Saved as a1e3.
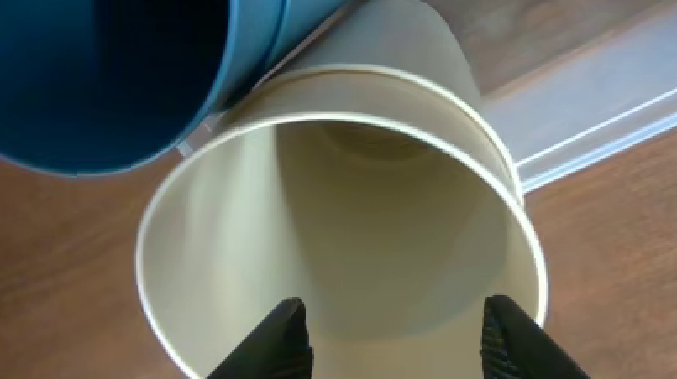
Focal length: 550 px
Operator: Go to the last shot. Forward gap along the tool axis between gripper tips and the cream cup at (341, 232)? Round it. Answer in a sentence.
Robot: The gripper's remaining advance to be level with the cream cup at (341, 232) is 9 cm.
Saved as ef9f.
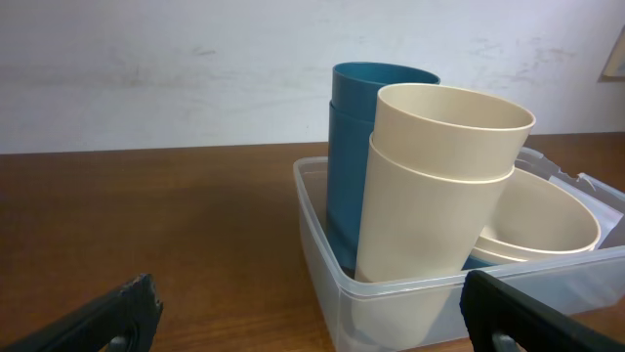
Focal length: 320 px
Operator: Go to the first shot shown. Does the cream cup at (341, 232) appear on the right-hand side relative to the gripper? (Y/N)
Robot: N
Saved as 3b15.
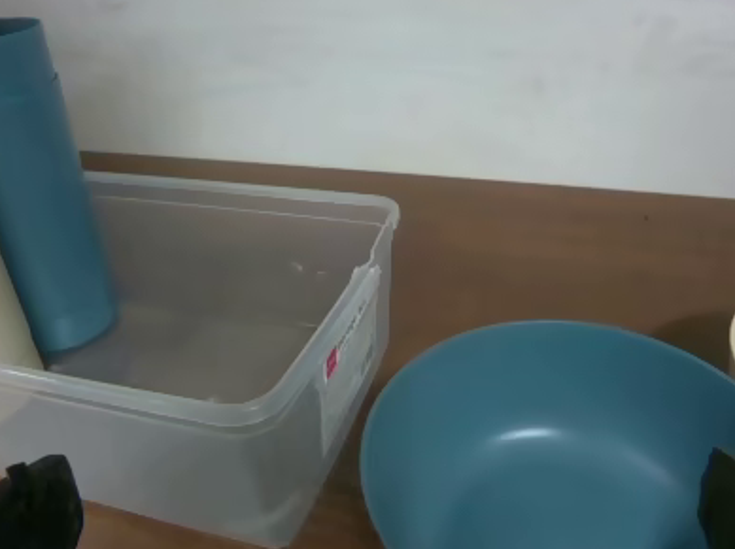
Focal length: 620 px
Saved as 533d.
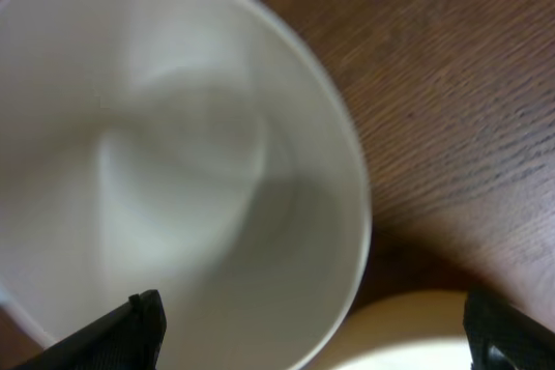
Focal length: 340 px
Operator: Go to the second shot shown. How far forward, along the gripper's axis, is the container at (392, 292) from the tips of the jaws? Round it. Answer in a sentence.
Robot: Measured along the approach axis, the fingertips are short of the container at (392, 292) by 8 cm.
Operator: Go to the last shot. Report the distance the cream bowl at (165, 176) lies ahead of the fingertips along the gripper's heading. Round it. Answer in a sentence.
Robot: The approach-axis offset between the TCP and the cream bowl at (165, 176) is 10 cm.
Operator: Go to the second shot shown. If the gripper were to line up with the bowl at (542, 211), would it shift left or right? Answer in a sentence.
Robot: The lateral correction needed for the bowl at (542, 211) is to the right.
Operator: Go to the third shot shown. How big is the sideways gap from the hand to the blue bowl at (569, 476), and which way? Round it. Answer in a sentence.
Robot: The left/right gap between the gripper fingers and the blue bowl at (569, 476) measures 9 cm to the right.
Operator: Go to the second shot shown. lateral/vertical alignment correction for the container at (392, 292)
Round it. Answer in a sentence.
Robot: The in-plane displacement between the gripper axis and the container at (392, 292) amounts to 5 cm to the right and 9 cm down.
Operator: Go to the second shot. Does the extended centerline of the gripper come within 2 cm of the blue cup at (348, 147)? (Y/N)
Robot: N
